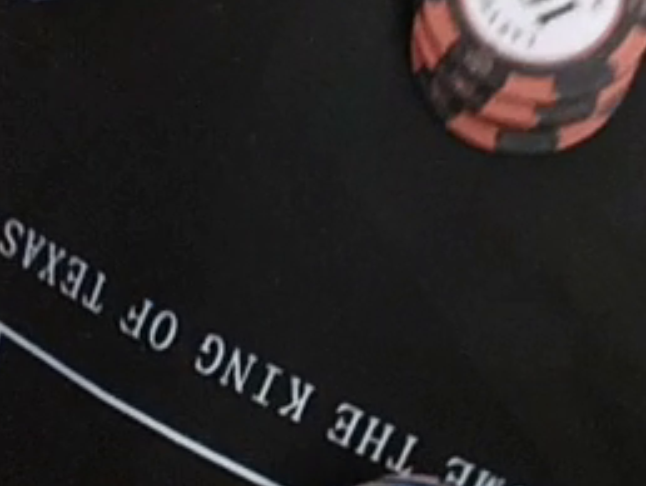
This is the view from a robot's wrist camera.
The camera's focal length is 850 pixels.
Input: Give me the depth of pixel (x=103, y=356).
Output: 15.9 cm.
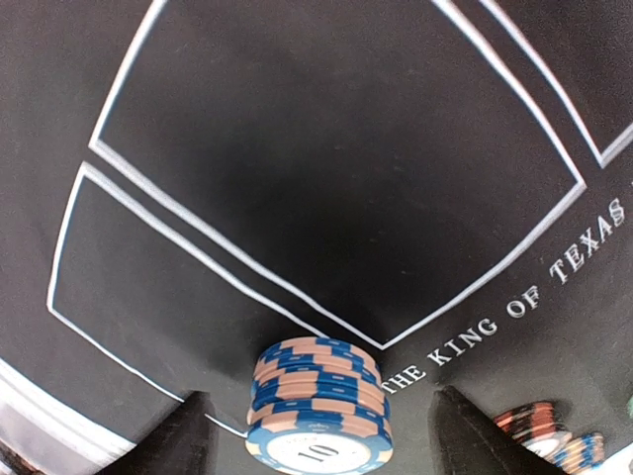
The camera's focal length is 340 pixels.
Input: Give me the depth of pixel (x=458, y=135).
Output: 6.1 cm.
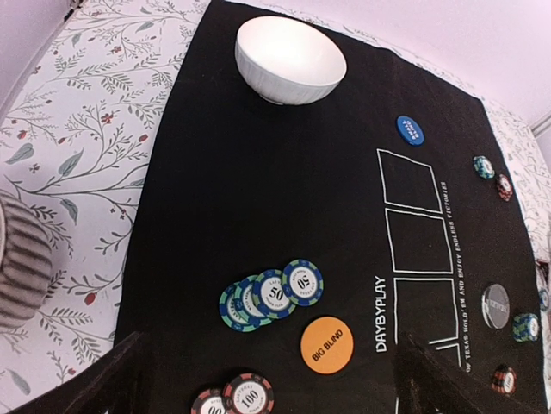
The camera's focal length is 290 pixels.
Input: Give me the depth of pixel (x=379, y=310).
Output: 25.1 cm.
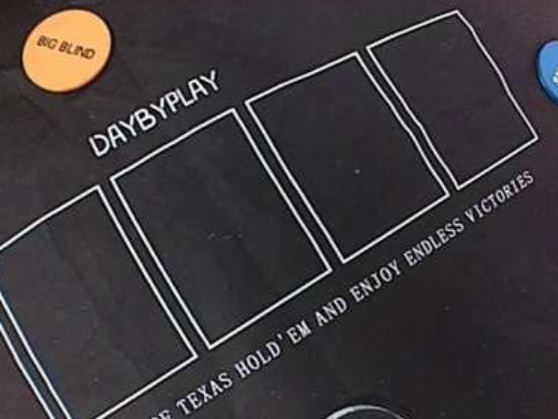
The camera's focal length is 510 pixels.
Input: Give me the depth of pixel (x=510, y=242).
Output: 26.2 cm.
